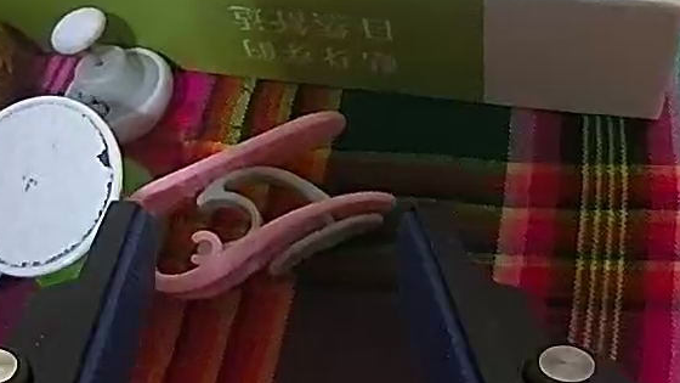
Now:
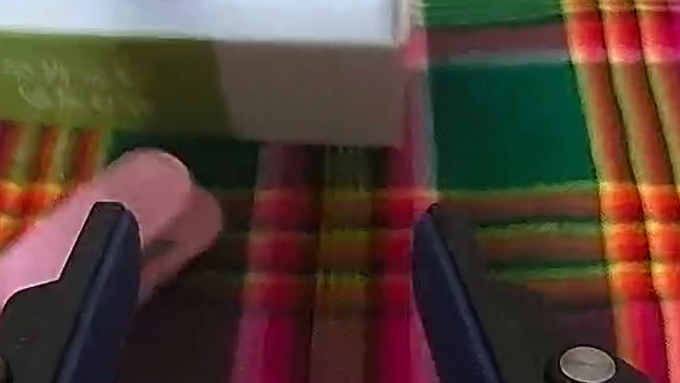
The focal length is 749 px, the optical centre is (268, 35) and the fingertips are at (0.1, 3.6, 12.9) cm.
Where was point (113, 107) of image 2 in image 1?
[349, 63]
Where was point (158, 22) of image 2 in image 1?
out of view
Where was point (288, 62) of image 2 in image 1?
[560, 17]
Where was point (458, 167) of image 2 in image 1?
out of view
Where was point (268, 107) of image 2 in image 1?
[528, 68]
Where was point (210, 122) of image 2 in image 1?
[461, 82]
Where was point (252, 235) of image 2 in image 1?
[503, 212]
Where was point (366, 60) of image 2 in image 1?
[646, 17]
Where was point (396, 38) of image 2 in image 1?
out of view
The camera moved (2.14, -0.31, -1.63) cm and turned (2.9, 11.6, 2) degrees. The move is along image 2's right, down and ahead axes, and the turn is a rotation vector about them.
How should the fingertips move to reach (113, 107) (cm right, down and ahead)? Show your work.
Same point in image 1: (349, 63)
Lens distortion: small
Without the rotation = (349, 63) rotated by (-2.9, -11.6, -2) degrees = (198, 101)
Shift in x = 198 - 113 = 85 px
Pixels from centre = 198 - 268 = -70 px
Depth = (focal length · move right - pixels from centre · move ahead) / shift = (749 · 2.14 - (-70) · (-1.63)) / 85 = (1602.86 - 114.1) / 85 = 1488.76 / 85 = 17.5 cm
Right of the camera = (x - centre x) · depth / focal length = (113 - 268) · 17.5 / 749 = -3.6 cm
Down from the camera = (y - centre y) · depth / focal length = (107 - 35) · 17.5 / 749 = 1.7 cm
From the fingertips = (right, down, depth) - fingertips = (-3.6, 1.7, 17.5) - (0.1, 3.6, 12.9) = (-3.7, -1.9, 4.6) cm
If I closed now, would that point be between the fingertips? no
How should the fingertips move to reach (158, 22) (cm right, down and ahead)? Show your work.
Same point in image 1: out of view, so can't triangulate
Depth by eye ≈ 19.9 cm
Right of the camera = (x - centre x) · depth / focal length = (158 - 268) · 19.9 / 749 = -2.9 cm
Down from the camera = (y - centre y) · depth / focal length = (22 - 35) · 19.9 / 749 = -0.3 cm
From the fingertips = (right, down, depth) - fingertips = (-2.9, -0.3, 19.9) - (0.1, 3.6, 12.9) = (-3.0, -3.9, 7.0) cm
If I closed now, would that point be between the fingertips? no
